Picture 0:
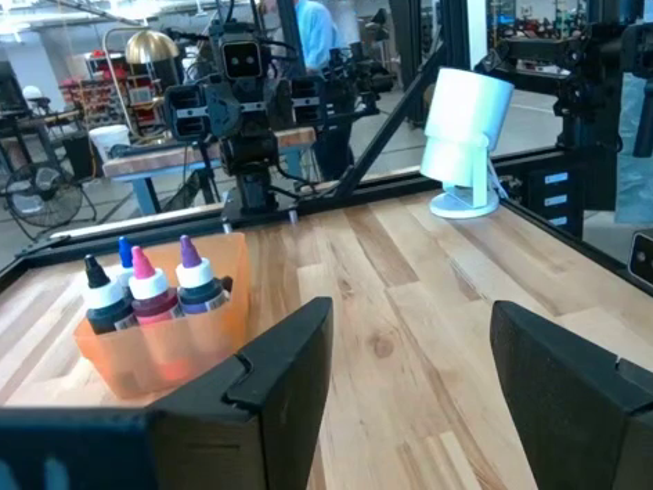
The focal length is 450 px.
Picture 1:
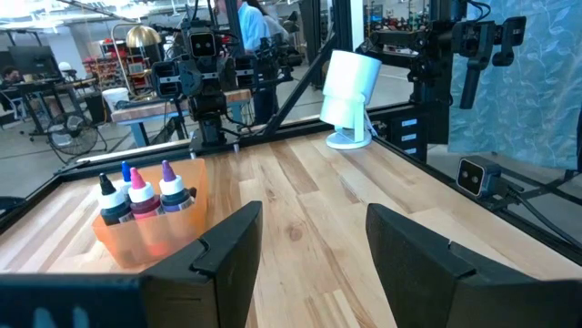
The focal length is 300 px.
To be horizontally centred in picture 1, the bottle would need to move right.
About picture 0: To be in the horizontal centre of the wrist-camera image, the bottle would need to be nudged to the right.
